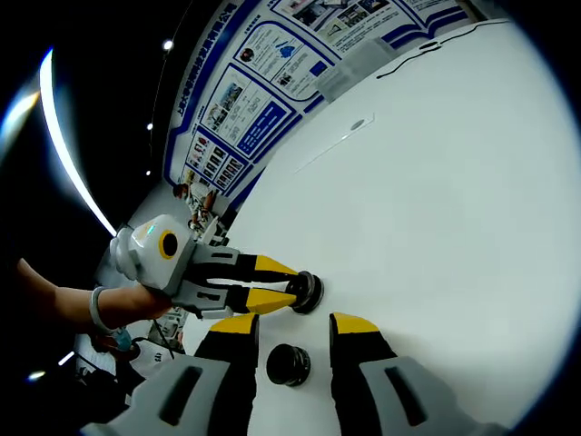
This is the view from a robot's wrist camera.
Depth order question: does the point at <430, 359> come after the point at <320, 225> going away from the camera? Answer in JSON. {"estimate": false}
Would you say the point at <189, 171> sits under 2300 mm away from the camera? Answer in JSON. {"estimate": false}
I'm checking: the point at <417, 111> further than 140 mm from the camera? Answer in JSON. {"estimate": true}
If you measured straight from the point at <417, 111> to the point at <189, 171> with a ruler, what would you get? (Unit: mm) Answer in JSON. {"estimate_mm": 3907}
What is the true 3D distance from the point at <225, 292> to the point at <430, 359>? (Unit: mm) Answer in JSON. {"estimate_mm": 180}
